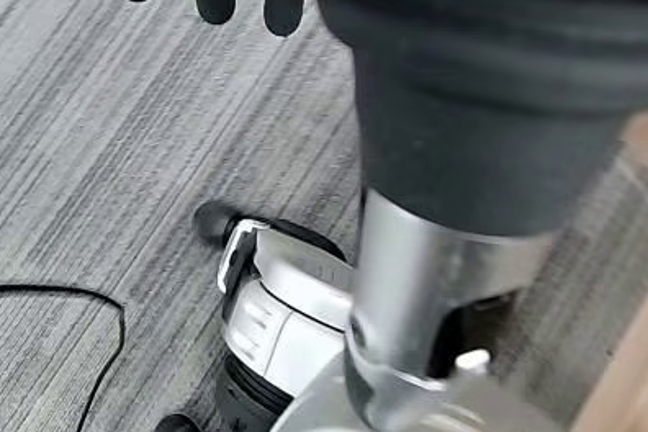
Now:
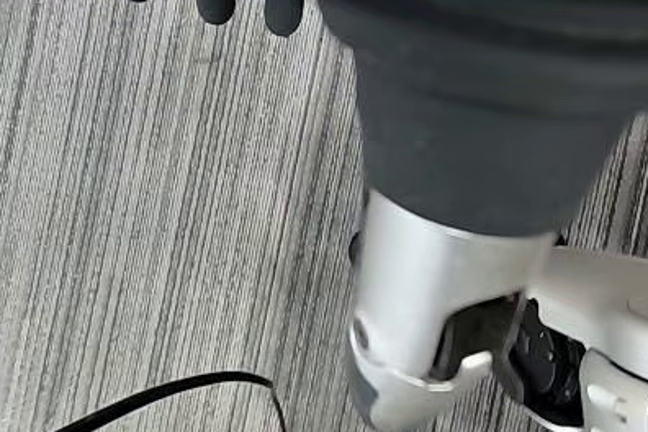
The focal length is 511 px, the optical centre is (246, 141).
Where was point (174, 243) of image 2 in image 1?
[106, 148]
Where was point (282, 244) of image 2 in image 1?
[191, 182]
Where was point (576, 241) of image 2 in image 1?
hidden
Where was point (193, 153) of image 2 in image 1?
[153, 85]
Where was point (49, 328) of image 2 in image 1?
out of view
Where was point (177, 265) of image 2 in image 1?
[100, 167]
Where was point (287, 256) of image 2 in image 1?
[191, 192]
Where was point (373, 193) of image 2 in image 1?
on the gripper
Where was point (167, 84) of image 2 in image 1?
[156, 25]
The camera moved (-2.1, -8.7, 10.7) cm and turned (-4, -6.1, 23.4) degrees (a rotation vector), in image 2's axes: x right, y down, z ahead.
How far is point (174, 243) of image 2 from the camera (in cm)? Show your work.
Same point in image 1: (106, 148)
Lens distortion: small
Corrected for the turn = (106, 148) rotated by (4, 6.1, -23.4) degrees = (169, 156)
Parallax in y = 156 - 243 = -87 px
Pixels from centre = 156 - 141 = 15 px
Depth = (focal length * move down - pixels from centre * move ahead) / parallax = (511 * (-8.7) - 15 * 10.7) / (-87) = (-4445.7 - 160.5) / (-87) = -4606.2 / (-87) = 52.9 cm
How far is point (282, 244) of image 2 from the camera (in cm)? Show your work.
Same point in image 1: (191, 182)
Lens distortion: small
Corrected for the turn = (191, 182) rotated by (4, 6.1, -23.4) degrees = (258, 154)
Parallax in y = 154 - 244 = -90 px
Pixels from centre = 154 - 141 = 13 px
Depth = (focal length * move down - pixels from centre * move ahead) / parallax = (511 * (-8.7) - 13 * 10.7) / (-90) = (-4445.7 - 139.1) / (-90) = -4584.8 / (-90) = 50.9 cm
